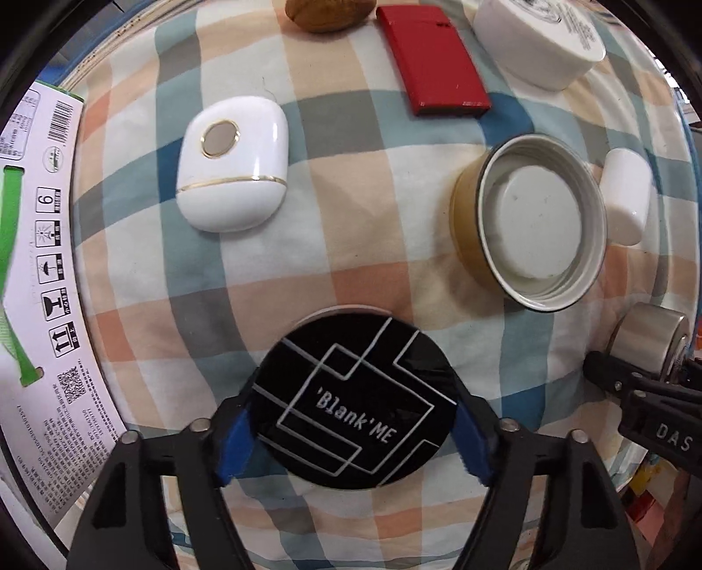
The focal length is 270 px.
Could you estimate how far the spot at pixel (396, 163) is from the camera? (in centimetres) approx. 9.0 centimetres
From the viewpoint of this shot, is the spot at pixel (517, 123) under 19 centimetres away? yes
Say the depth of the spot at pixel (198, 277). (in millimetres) approx. 94 millimetres
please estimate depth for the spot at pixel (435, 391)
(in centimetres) approx. 9.4 centimetres
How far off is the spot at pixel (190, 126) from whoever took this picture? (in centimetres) approx. 7.8 centimetres
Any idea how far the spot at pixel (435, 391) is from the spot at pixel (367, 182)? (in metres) approx. 0.081 metres
